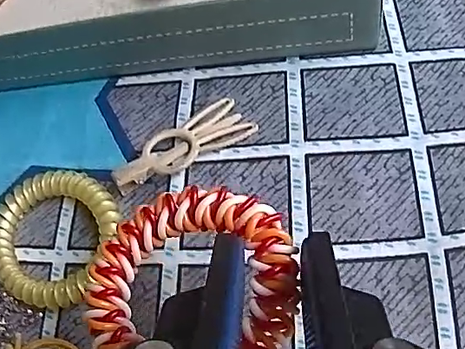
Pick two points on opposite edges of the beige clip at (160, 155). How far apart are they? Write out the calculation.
True span ~ 5.3 cm
Edge pixels: (113, 179), (239, 116)
Apparent span = sqrt((239 - 113)**2 + (179 - 116)**2) = 141 px
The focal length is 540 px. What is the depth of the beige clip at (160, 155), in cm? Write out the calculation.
Depth = focal length * true span / apparent span = 540 * 5.3 / 141 = 20.3 cm
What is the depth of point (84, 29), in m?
0.20
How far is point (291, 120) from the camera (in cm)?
20.1
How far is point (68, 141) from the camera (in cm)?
21.0
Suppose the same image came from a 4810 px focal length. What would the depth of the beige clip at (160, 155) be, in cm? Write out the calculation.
Depth = focal length * true span / apparent span = 4810 * 5.3 / 141 = 180.8 cm
